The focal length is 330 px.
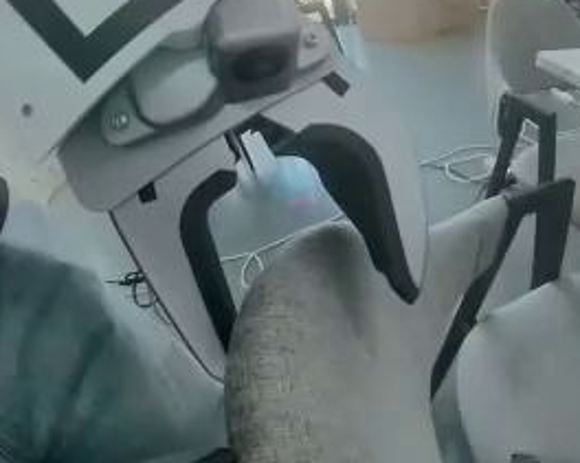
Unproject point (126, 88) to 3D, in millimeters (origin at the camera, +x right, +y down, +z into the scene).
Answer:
(-67, -59, 132)

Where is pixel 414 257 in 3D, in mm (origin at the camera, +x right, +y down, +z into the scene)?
(57, 11, 144)

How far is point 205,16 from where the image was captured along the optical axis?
12.0 centimetres

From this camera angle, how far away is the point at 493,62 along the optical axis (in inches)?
24.35

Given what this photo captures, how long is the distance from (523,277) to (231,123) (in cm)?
110.9

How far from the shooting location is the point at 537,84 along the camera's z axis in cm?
62.1

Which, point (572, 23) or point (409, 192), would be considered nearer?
point (409, 192)

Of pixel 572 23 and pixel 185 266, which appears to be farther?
pixel 572 23

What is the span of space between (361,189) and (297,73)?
0.058 metres

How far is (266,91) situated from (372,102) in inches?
1.81

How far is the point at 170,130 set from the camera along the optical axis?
134 millimetres

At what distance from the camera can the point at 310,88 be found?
14.2 centimetres

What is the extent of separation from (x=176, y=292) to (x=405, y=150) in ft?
0.383

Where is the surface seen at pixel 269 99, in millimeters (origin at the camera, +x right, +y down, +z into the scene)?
(-10, -55, 139)

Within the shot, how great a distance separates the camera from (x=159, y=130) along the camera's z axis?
133mm

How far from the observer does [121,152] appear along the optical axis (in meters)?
0.134

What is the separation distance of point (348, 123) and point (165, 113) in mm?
74

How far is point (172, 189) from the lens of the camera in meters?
0.139

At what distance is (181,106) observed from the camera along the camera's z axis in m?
0.131

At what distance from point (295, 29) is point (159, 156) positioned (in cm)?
7.1
